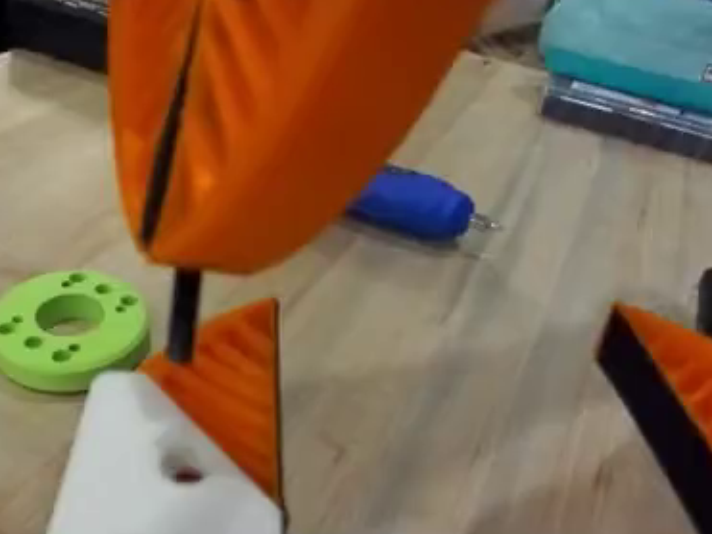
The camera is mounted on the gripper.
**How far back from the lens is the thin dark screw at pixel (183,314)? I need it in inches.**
4.6 inches.

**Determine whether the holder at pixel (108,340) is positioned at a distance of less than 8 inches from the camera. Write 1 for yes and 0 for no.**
0

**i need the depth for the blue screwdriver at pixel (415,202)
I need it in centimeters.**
52.6 centimeters.

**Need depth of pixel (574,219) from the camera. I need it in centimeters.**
61.8 centimeters.

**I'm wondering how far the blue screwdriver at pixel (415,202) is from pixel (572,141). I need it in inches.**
12.1 inches.

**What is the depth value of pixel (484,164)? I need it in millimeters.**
680 millimeters.

